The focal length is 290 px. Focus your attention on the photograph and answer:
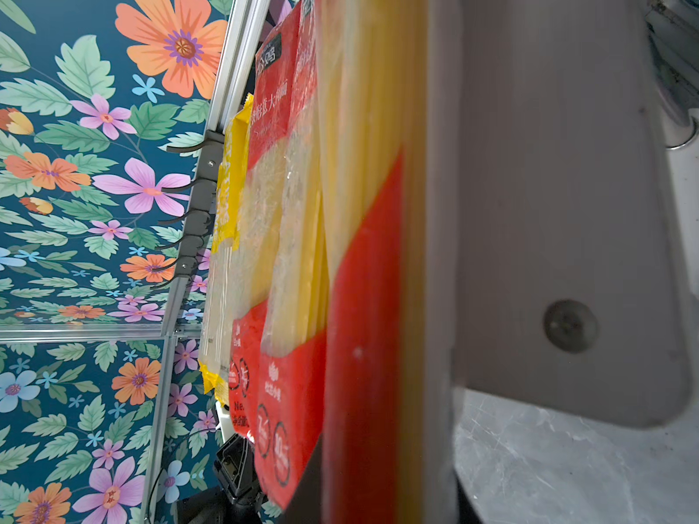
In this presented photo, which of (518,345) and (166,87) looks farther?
(166,87)

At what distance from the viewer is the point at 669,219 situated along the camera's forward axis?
58 millimetres

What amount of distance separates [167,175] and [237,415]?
1.398 feet

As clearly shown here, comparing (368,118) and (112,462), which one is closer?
(368,118)

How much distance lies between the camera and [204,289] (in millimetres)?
830

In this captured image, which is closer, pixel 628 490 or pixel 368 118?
pixel 368 118

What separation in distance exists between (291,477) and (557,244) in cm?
11.8

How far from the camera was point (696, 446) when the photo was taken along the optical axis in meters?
0.255

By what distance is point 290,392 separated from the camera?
119 mm

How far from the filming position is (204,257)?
714mm

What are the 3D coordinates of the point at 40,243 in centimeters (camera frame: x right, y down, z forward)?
(-54.6, -3.2, 57.3)

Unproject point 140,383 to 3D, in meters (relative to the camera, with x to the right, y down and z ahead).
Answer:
(-0.595, 0.324, 0.907)

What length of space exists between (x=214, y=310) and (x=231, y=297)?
0.311ft

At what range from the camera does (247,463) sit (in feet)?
1.411

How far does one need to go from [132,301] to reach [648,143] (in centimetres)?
98.2

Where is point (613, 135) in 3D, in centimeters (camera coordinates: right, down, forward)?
(6.6, -3.0, 6.7)

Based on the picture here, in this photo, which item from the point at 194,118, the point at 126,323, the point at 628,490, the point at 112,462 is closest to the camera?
the point at 628,490

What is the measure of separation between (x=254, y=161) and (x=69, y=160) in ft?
1.291

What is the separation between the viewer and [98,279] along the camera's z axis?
27.57 inches

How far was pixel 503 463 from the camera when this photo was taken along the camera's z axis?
16.17 inches

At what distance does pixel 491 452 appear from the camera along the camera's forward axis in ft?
1.400

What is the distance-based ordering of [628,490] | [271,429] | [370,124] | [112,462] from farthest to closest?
[112,462]
[628,490]
[271,429]
[370,124]

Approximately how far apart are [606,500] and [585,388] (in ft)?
1.320
